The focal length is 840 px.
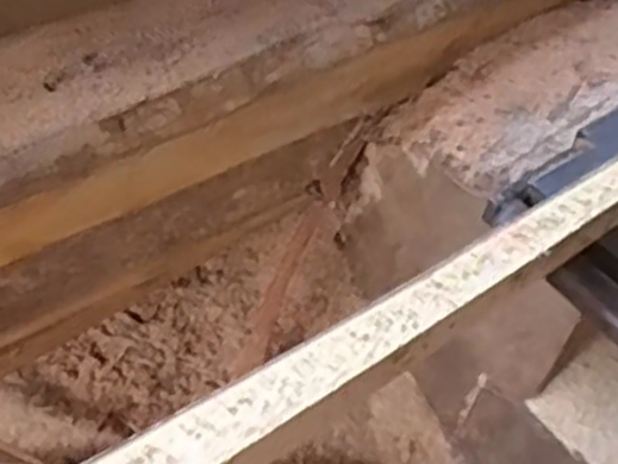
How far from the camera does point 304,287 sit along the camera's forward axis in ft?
4.764

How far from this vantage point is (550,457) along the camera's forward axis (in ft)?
4.034

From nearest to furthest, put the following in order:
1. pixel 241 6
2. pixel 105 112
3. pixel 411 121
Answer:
1. pixel 105 112
2. pixel 241 6
3. pixel 411 121

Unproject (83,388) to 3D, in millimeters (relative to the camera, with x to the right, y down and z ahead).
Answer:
(-359, 245, 1362)

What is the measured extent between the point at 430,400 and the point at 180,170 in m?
0.611

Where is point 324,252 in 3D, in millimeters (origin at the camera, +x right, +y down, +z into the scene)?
(26, 33, 1481)

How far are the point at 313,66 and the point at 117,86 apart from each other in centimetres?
25.9

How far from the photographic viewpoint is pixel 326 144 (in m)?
1.298

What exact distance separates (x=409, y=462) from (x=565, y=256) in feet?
2.228

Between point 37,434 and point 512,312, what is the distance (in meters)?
0.739

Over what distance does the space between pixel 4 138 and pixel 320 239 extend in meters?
0.687

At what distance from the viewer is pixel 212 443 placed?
2.246ft

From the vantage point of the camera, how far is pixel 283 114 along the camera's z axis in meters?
1.126

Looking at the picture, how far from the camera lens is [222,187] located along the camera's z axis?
1.174m

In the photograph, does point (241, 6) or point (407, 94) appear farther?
point (407, 94)

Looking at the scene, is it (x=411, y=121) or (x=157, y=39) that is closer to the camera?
(x=157, y=39)

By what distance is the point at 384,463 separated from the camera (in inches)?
57.09

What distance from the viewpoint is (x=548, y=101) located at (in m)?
1.187

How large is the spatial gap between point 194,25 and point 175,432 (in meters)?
0.528

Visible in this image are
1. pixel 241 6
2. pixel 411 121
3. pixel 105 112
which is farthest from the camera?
pixel 411 121

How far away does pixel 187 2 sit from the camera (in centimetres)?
102.7

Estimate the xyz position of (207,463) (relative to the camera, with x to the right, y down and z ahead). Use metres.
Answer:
(-0.079, 0.176, 0.672)

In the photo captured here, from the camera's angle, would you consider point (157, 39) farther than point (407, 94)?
No
